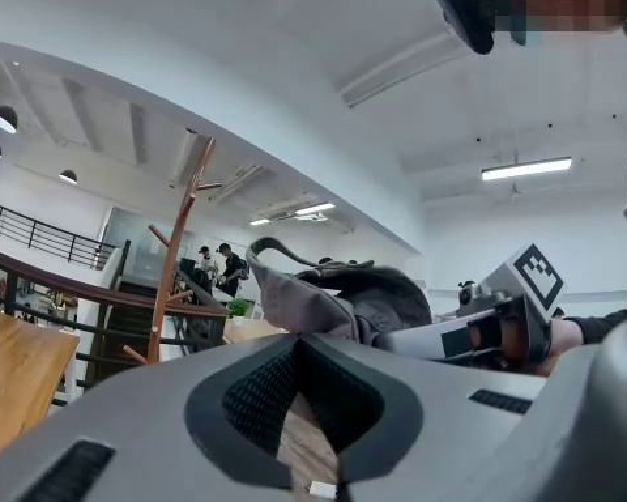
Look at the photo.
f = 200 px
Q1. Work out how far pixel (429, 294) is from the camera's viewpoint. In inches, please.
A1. Approx. 136 in.

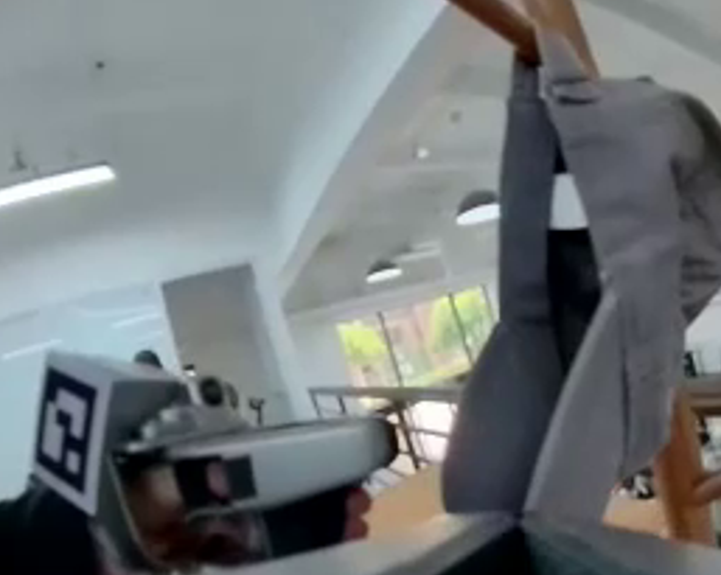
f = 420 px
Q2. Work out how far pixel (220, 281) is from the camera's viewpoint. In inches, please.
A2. Approx. 190 in.

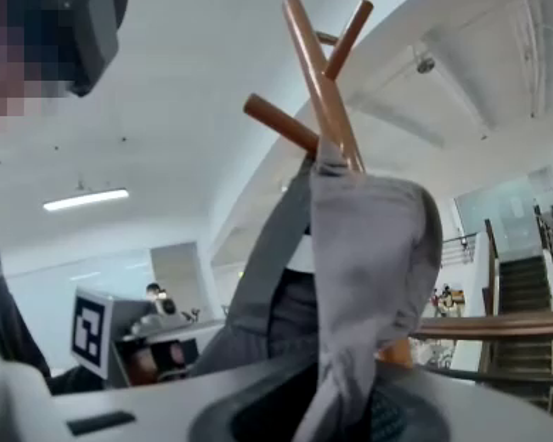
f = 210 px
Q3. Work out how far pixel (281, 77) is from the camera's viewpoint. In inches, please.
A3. Approx. 55 in.

